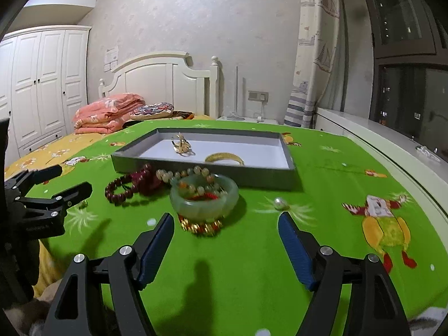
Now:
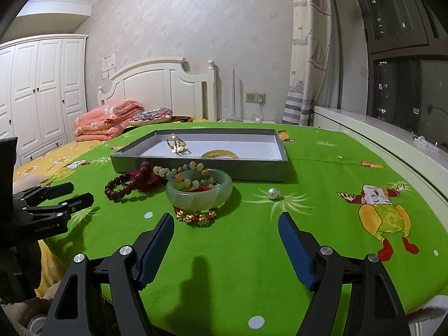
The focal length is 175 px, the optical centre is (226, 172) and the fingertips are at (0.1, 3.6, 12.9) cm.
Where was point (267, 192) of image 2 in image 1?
[273, 201]
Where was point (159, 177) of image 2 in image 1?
[163, 182]
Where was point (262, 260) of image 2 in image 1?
[268, 271]
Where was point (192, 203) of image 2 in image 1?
[198, 213]
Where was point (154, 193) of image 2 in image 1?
[157, 198]
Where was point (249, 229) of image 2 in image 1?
[255, 240]
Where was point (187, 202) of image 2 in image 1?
[193, 212]
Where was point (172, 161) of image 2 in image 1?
[176, 164]
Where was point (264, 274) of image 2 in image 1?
[269, 286]
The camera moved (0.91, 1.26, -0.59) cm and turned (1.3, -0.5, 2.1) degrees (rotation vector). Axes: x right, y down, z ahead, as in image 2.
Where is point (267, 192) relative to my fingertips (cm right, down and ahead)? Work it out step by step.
Same point in image 1: (273, 201)
Lens distortion: too large to triangulate
Depth by eye: about 20.0 cm
Right of the camera: about 4.8 cm
Down from the camera: about 2.4 cm
Offset = (right, down, depth) - fingertips = (4.8, 2.4, 20.0) - (0.1, 3.6, 12.9) = (4.7, -1.2, 7.1) cm
If I closed now, would that point be between the fingertips? no
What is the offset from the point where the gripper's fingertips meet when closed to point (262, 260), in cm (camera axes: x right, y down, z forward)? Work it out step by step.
Same point in image 1: (268, 271)
Lens distortion: too large to triangulate
Depth by eye: about 12.5 cm
Right of the camera: about 2.9 cm
Down from the camera: about 7.0 cm
Offset = (right, down, depth) - fingertips = (2.9, 7.0, 12.5) - (0.1, 3.6, 12.9) = (2.8, 3.4, -0.4) cm
If I closed now, would that point be between the fingertips? no
